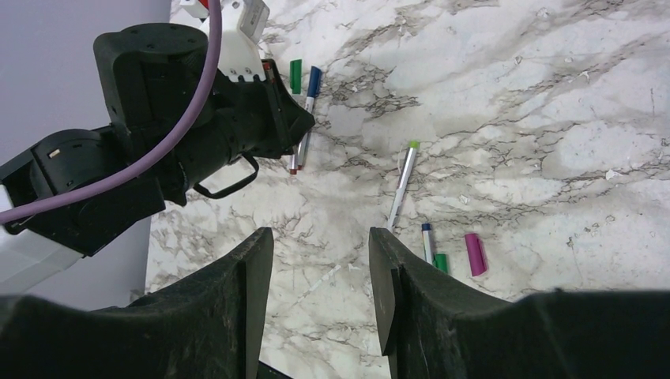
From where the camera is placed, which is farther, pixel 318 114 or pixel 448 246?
pixel 318 114

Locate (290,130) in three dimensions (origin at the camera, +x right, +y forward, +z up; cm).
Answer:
(-5.4, 38.9, 6.9)

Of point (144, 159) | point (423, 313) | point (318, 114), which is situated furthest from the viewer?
point (318, 114)

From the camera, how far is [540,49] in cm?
32.0

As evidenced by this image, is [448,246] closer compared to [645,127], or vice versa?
[645,127]

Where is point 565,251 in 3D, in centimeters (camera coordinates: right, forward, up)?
(20.3, 30.3, -5.3)

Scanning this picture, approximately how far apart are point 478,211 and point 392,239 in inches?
10.00

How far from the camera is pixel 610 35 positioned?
0.953ft

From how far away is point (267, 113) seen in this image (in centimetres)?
33.5

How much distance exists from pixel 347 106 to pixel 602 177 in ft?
0.911

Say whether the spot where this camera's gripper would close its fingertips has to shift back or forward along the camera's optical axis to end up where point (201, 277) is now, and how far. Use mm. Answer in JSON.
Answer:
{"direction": "back", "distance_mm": 59}

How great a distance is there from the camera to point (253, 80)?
32.4 cm

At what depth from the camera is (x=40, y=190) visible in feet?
0.740

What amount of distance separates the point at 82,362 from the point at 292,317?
0.463 m

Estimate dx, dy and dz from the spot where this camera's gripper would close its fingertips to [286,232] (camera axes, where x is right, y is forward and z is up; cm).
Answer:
(-6.6, 33.8, -3.9)

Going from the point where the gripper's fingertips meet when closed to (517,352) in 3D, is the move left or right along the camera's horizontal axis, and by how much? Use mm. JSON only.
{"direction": "right", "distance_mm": 27}

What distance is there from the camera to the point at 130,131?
23.1 cm

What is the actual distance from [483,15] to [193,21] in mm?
528

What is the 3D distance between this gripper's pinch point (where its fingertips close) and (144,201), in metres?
0.169

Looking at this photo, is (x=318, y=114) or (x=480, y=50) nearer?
(x=480, y=50)

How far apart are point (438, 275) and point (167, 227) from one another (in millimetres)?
670

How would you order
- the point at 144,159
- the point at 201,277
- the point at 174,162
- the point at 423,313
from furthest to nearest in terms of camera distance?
the point at 174,162, the point at 144,159, the point at 201,277, the point at 423,313

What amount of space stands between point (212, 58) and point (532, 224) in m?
0.303

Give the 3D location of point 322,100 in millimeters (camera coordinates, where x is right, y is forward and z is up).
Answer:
(-20, 460, 122)

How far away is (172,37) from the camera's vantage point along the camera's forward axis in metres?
0.234

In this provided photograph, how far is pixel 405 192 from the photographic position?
390mm

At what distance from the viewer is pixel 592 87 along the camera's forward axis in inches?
11.66
